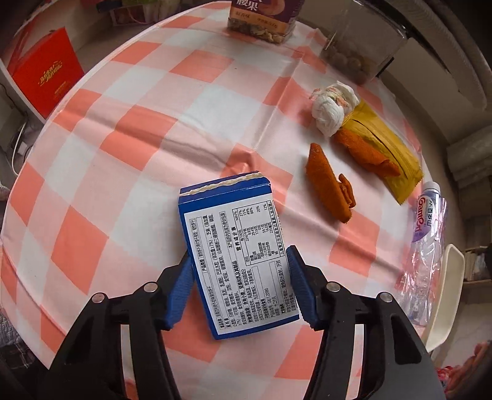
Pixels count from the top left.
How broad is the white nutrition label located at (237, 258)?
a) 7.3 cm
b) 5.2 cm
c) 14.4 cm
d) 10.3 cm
b

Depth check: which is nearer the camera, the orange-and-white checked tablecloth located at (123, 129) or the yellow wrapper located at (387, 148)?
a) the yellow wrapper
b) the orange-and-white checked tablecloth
b

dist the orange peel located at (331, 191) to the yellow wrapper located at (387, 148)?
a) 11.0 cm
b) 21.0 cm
a

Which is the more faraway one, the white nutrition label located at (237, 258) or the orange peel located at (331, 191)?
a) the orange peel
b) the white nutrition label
a

